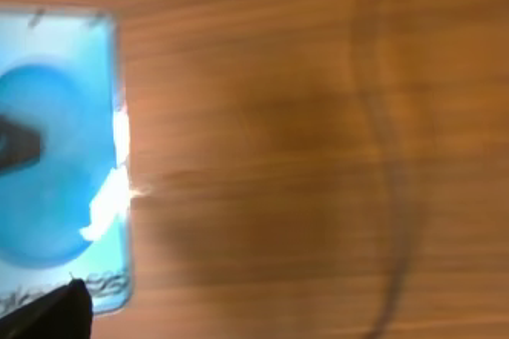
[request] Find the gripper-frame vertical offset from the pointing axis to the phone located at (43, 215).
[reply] down: 5.4 cm
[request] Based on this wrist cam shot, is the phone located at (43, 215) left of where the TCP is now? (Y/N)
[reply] Y
